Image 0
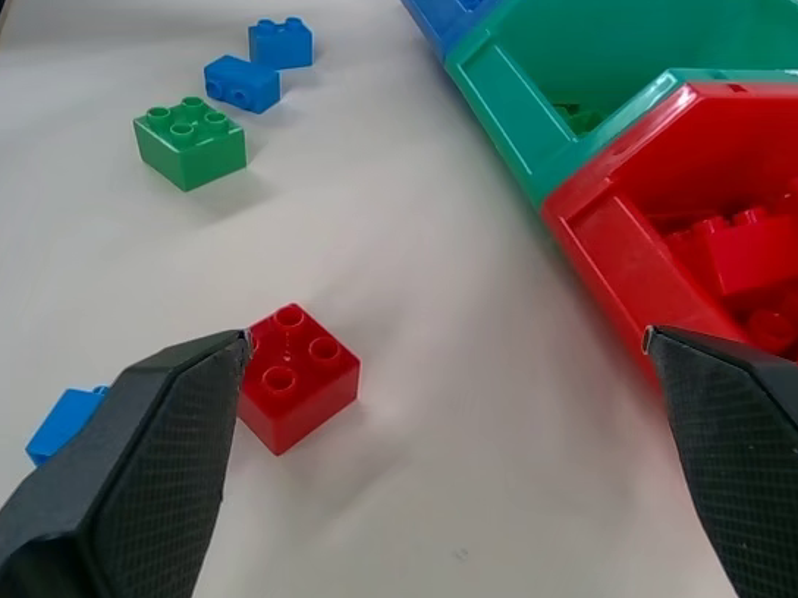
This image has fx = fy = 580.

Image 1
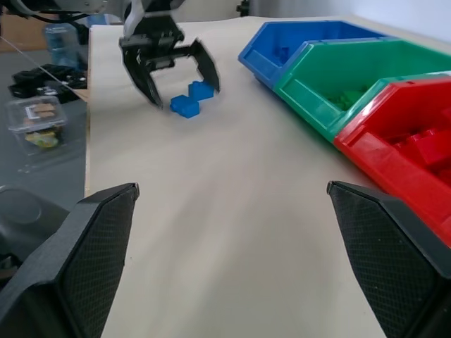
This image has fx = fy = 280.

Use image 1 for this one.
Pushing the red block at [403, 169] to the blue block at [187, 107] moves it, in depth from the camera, farther
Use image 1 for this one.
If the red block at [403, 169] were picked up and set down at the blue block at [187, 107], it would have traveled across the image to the left.
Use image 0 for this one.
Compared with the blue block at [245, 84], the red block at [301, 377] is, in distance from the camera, closer.
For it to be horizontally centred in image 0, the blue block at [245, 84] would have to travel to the right.
